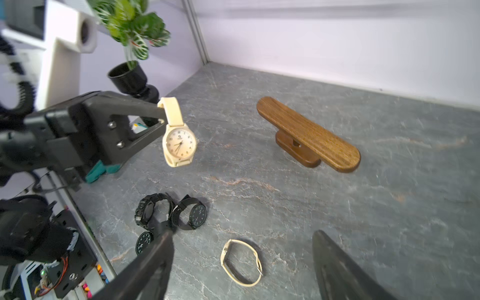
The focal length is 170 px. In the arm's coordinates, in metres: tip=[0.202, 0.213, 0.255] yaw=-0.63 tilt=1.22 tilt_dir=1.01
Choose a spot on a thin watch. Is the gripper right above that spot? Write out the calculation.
Thin watch: pixel (241, 262)
Going straight down, the gripper lands at: (271, 287)
Error right in the image ≈ -0.049 m
Error up in the image ≈ 0.033 m
Image right, in the arm's axes = (cos(yaw), sin(yaw)) = (cos(-0.63), sin(-0.63)) = (0.808, -0.589)
Image up, in the arm's axes = (-sin(yaw), cos(yaw)) = (0.589, 0.808)
Move = error right × image right + error up × image up = -0.049 × (0.808, -0.589) + 0.033 × (0.589, 0.808) = (-0.020, 0.056) m
New position = tip + move = (0.202, 0.213) + (-0.020, 0.056) = (0.182, 0.269) m
Length of the move = √((-0.020)² + 0.056²) = 0.059 m
Lined up (within 0.02 m)? 0.059 ≥ 0.02, so no
